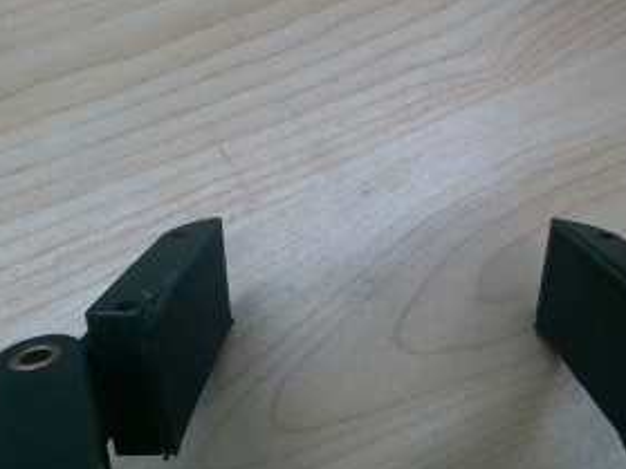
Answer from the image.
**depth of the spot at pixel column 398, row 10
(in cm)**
About 15.2 centimeters.

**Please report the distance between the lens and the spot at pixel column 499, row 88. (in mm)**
The camera is 134 millimeters from the spot at pixel column 499, row 88.

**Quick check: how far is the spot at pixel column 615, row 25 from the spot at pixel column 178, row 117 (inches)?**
My estimate is 5.3 inches.

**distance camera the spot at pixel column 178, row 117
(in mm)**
135 millimeters or so.

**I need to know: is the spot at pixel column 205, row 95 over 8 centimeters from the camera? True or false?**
True.

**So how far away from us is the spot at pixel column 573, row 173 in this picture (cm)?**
About 11.9 centimeters.

